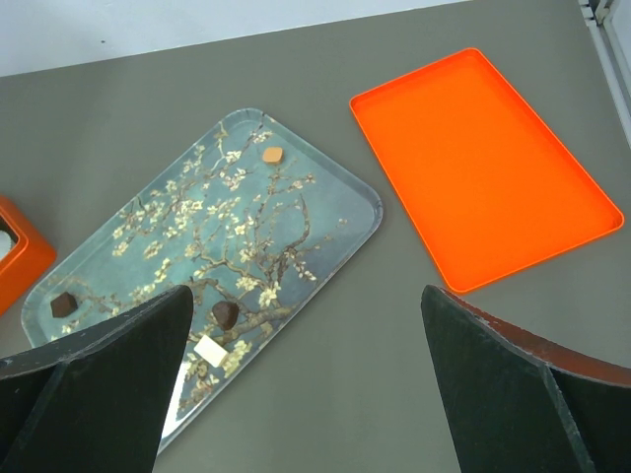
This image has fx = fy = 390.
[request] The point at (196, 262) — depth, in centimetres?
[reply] About 50.9 cm.
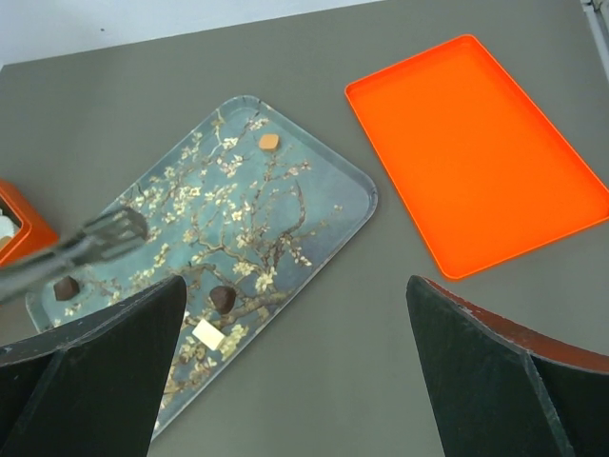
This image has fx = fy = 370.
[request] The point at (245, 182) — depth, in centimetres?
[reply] About 52.8 cm.
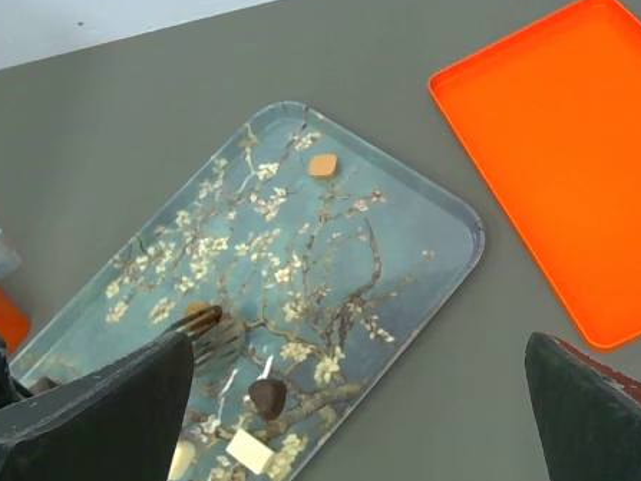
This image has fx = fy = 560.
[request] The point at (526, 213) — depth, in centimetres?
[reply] About 47.5 cm.
